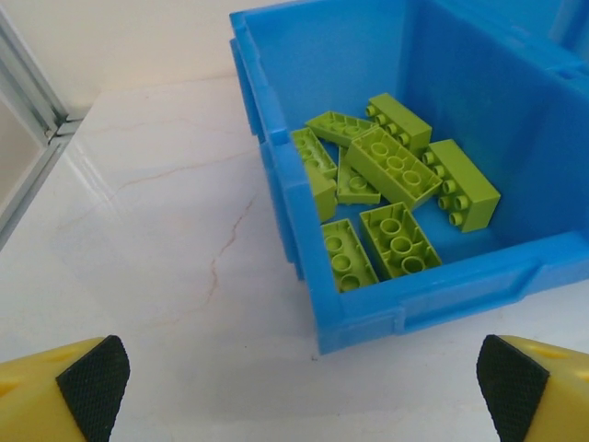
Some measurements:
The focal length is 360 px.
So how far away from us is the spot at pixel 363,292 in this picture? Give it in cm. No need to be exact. ~17 centimeters
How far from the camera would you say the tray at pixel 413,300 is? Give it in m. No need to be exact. ~0.17 meters
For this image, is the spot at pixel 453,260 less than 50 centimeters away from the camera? Yes
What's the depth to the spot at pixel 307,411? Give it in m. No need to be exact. ~0.19 meters
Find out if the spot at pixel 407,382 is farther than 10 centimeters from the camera Yes
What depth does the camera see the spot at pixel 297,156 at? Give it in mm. ~154 millimeters
